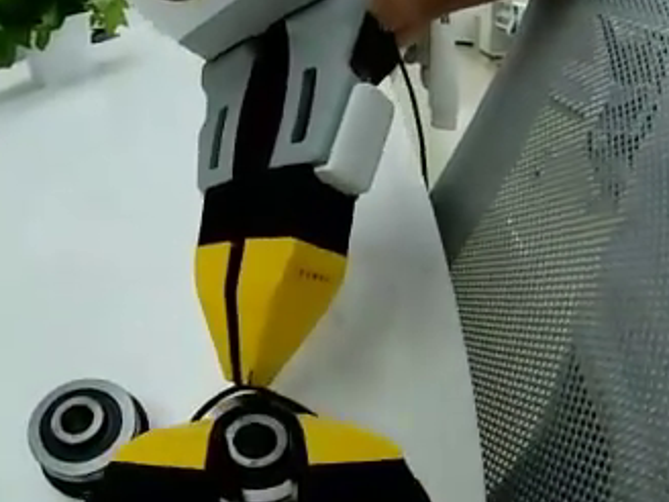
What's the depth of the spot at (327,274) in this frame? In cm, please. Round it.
14 cm from the camera.
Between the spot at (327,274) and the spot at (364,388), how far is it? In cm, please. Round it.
Roughly 6 cm in a straight line.
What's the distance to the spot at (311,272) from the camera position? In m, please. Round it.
0.13 m from the camera.
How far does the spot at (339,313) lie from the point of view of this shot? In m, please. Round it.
Looks like 0.20 m.
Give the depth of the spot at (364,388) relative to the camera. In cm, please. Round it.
Approximately 16 cm.
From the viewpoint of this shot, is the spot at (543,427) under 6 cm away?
No.
